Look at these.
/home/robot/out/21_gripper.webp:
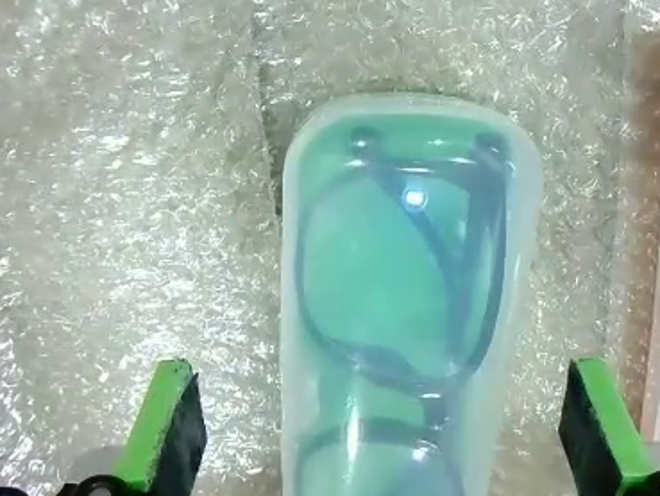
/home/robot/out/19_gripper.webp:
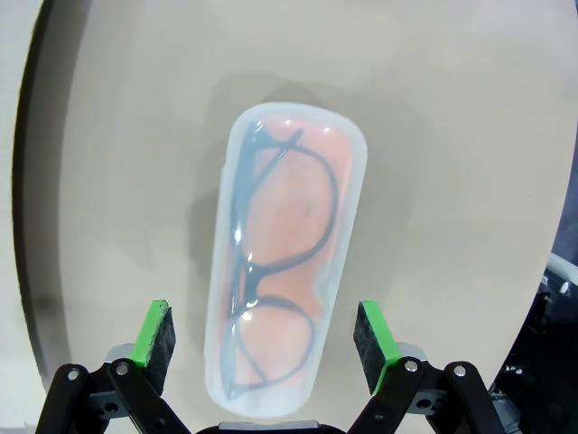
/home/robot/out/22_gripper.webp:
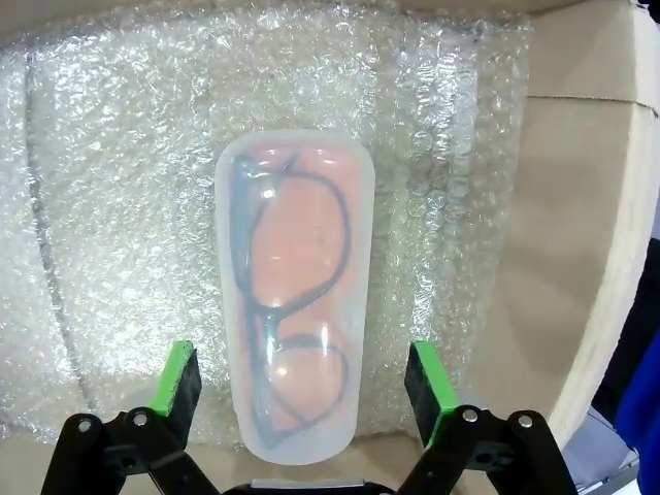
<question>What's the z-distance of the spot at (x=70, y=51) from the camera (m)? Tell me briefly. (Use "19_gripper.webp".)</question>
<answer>It's about 0.136 m away.</answer>
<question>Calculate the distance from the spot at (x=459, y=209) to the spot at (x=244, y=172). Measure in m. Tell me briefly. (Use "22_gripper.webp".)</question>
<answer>Looks like 0.089 m.</answer>
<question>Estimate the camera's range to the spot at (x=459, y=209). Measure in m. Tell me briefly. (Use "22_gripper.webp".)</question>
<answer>0.152 m or so.</answer>
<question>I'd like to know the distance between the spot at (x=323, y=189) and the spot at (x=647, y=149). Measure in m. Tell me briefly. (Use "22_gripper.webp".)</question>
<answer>Roughly 0.116 m in a straight line.</answer>
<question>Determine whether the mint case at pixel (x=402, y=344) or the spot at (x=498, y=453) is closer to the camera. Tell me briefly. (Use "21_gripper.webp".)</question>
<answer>The nearer one is the mint case at pixel (x=402, y=344).</answer>
